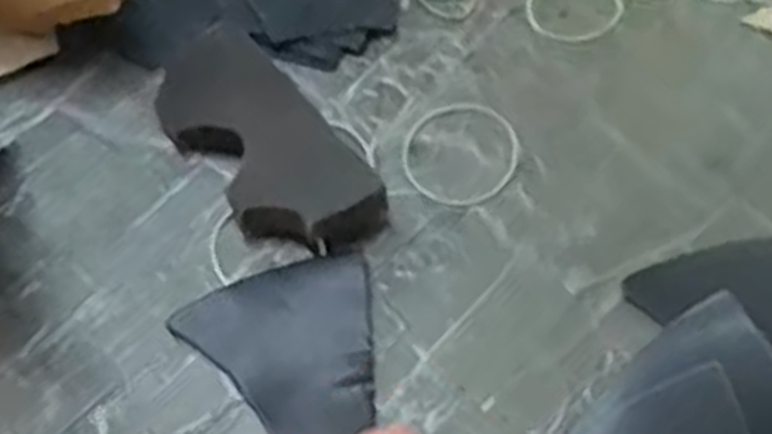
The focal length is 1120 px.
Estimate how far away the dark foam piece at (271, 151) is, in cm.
51.7
